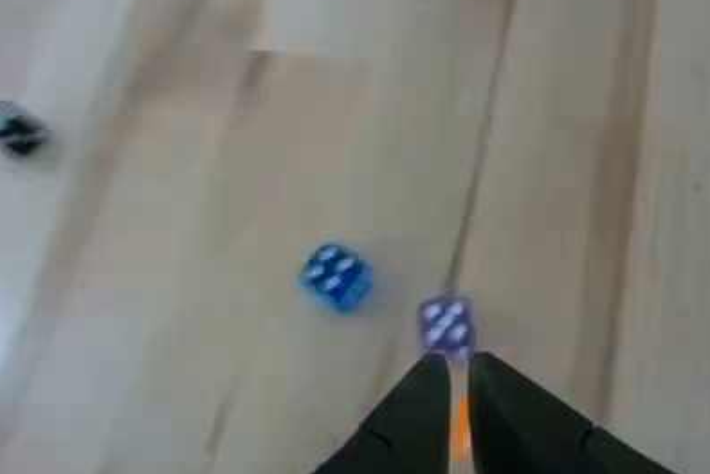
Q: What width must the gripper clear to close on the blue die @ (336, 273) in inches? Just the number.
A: 0.7
